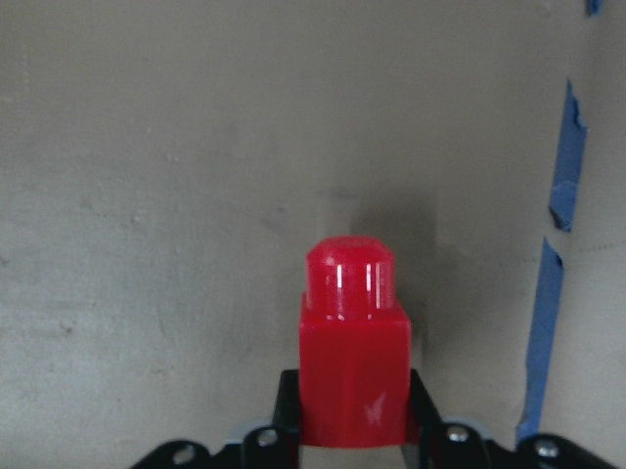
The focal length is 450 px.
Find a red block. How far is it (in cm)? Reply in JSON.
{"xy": [355, 326], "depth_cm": 13.0}
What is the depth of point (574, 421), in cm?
18.7
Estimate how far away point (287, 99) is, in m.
0.160
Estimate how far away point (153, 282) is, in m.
0.168
